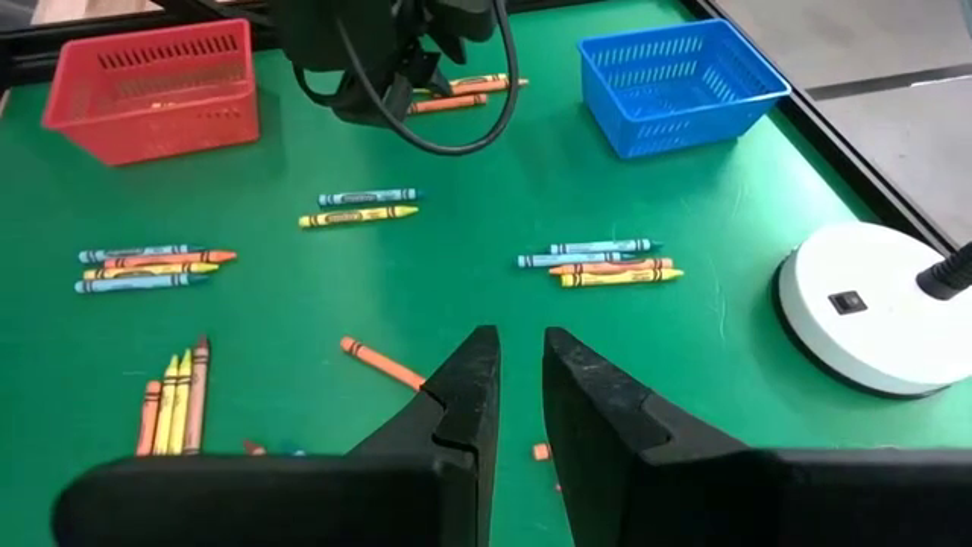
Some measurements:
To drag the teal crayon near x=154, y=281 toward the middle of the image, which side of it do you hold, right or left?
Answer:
right
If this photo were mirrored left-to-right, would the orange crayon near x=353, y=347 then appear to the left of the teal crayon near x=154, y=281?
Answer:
yes
